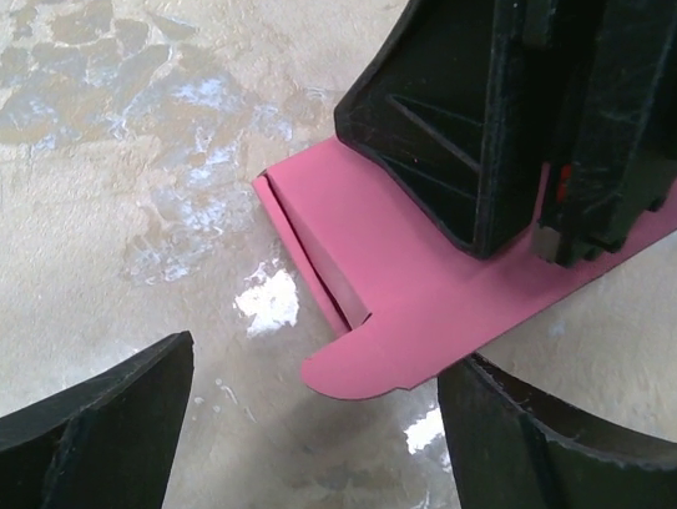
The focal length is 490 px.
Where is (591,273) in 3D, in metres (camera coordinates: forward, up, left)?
(0.114, -0.005, -0.060)

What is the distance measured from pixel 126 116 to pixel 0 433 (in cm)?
16.5

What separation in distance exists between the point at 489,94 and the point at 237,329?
0.136 m

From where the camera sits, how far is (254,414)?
186 mm

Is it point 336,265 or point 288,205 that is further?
point 288,205

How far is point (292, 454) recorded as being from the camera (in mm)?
184

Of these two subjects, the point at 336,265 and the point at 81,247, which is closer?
the point at 336,265

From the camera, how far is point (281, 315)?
196mm

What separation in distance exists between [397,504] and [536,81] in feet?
0.517

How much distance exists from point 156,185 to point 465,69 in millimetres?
139

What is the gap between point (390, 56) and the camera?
129 millimetres

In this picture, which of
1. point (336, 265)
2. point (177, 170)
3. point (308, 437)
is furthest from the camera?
point (177, 170)

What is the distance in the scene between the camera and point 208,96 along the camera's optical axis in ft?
0.705

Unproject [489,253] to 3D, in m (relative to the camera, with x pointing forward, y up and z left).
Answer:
(0.118, 0.000, -0.037)

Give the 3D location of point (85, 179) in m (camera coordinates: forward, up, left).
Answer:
(0.202, 0.031, 0.105)

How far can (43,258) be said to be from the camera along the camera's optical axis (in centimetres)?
19.3

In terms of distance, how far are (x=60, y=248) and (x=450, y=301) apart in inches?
6.24

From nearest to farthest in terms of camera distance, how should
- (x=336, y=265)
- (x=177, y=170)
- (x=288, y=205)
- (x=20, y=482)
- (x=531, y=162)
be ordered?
(x=20, y=482), (x=531, y=162), (x=336, y=265), (x=288, y=205), (x=177, y=170)

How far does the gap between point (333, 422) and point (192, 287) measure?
0.254 feet

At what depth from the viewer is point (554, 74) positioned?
3.73 inches

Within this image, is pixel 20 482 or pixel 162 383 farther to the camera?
pixel 162 383

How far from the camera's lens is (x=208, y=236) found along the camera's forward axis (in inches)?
7.89

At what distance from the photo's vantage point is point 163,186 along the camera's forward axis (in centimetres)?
20.4
